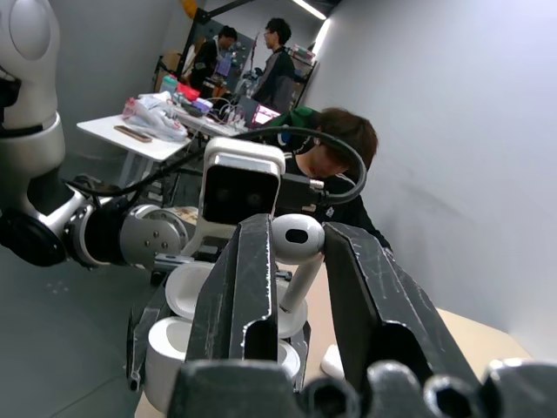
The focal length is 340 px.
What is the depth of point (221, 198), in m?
0.193
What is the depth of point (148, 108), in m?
1.609
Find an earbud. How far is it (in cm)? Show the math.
Location: (298, 235)
Edges: (298, 214), (298, 264)
Size in the image = 264 - 214 = 50 px
Actual size ≈ 1.5 cm
Depth = focal length · actual size / size in the image = 340 · 1.5 / 50 = 10.2 cm
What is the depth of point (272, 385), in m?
0.045
